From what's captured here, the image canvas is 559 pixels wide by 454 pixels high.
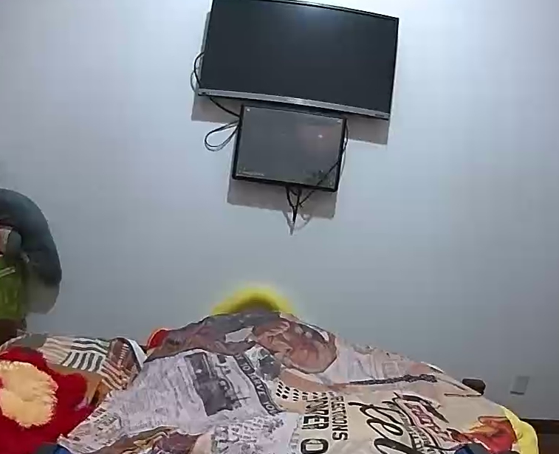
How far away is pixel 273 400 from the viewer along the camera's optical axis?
81.5 cm

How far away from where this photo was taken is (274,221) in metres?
1.804

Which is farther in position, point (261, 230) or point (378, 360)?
point (261, 230)

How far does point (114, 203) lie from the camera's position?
1.787 metres

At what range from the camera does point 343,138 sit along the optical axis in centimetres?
171.3

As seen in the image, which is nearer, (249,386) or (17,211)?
(249,386)

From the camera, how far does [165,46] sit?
175.4cm

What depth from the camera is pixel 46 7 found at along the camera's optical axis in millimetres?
1736

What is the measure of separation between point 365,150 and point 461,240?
1.801 ft

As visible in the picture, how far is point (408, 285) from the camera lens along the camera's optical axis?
182.5 centimetres

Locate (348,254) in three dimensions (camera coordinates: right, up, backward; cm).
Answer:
(27.9, -10.6, -181.6)

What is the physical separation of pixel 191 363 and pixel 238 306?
945 mm

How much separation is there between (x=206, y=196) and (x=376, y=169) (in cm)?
68.2

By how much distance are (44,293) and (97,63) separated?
1.026 m

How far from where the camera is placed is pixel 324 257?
1.815 metres

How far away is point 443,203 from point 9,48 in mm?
2057

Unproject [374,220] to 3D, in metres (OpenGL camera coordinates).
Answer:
(0.382, 0.034, -1.806)

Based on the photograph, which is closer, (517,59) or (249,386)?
(249,386)

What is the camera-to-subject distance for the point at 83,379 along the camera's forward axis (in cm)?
75.6

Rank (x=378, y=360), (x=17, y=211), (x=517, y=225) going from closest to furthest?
(x=378, y=360) → (x=17, y=211) → (x=517, y=225)

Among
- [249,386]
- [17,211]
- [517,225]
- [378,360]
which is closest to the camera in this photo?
[249,386]

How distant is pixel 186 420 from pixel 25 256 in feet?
4.338

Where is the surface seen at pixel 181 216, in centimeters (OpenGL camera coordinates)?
(-39.1, 4.8, -179.8)
